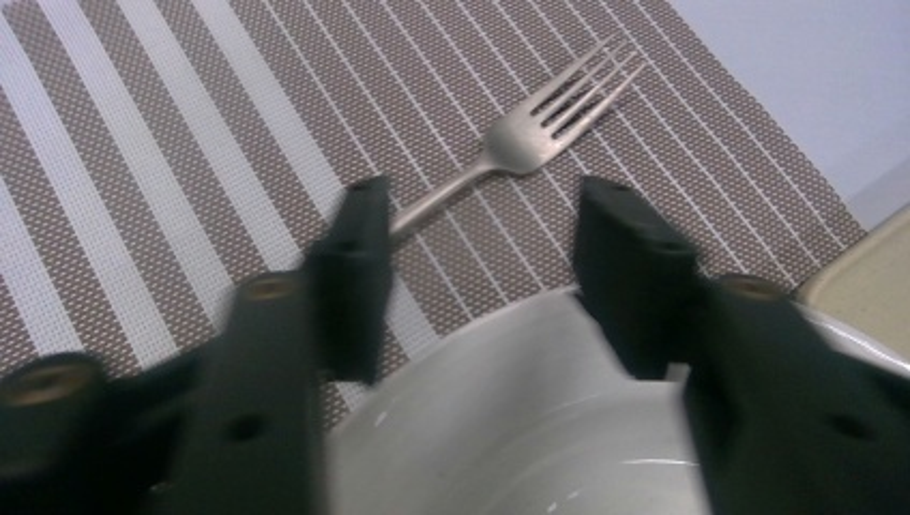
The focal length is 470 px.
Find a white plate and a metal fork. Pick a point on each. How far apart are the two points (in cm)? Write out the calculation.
White plate: at (505, 419), depth ~ 11.1 cm
Metal fork: at (533, 131), depth ~ 16.3 cm
Offset across the image ~ 8.4 cm
Depth offset = 16.3 - 11.1 = 5.2 cm
Distance = sqrt(offset across the image**2 + depth offset**2) = sqrt(8.4**2 + 5.2**2) = 9.9 cm
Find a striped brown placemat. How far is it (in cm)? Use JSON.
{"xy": [194, 140], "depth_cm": 15.1}
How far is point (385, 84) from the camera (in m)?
0.16
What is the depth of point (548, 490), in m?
0.12
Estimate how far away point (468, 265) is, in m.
0.15
